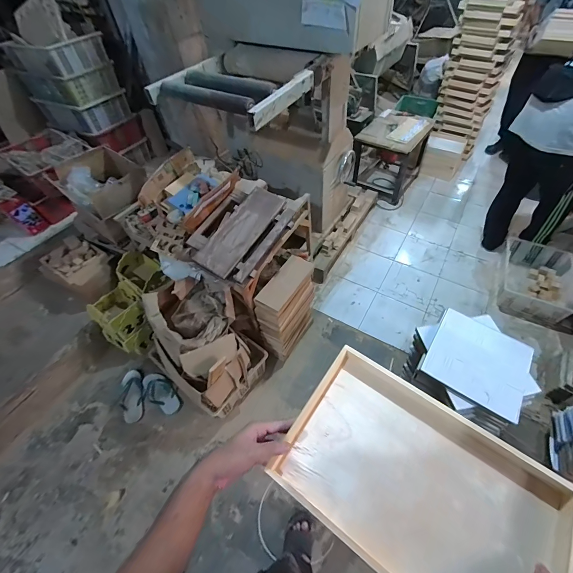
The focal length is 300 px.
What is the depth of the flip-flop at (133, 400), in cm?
144.0
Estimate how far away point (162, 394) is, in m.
1.42
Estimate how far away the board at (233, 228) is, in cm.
115.5
